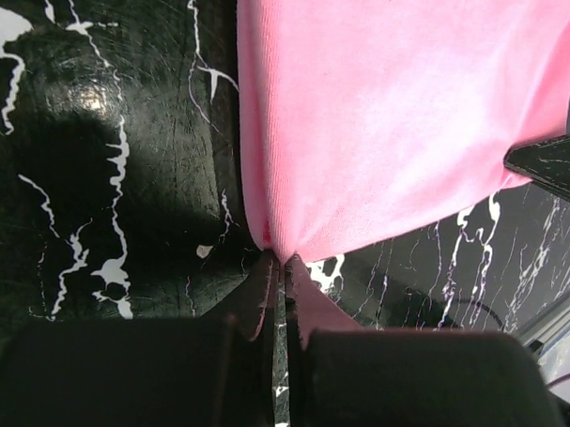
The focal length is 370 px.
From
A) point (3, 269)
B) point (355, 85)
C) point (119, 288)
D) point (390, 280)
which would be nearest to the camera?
point (3, 269)

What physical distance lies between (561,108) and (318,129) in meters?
0.199

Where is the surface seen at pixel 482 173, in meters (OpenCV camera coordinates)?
(0.121, -0.025, 0.223)

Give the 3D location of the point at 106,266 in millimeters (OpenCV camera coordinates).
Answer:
(-56, 16, 114)

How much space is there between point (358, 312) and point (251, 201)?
0.207ft

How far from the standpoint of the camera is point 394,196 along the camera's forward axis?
0.586 ft

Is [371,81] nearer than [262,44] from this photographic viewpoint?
No

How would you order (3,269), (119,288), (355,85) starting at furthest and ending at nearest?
1. (355,85)
2. (119,288)
3. (3,269)

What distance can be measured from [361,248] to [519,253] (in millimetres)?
235

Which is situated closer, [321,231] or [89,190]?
[89,190]

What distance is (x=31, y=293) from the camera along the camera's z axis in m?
0.103

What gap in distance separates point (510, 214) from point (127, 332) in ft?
1.075

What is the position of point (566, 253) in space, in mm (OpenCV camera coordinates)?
(347, 50, 443)

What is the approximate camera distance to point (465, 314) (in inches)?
12.08

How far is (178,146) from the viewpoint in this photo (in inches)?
4.54

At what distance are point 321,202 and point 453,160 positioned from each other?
0.307ft

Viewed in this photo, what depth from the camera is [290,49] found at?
120mm

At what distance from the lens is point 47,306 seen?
10.7 cm

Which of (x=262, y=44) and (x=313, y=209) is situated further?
(x=313, y=209)

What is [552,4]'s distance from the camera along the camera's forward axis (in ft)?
0.659

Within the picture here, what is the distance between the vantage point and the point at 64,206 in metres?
0.101

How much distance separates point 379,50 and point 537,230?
30.2cm

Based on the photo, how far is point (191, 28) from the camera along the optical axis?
0.349ft
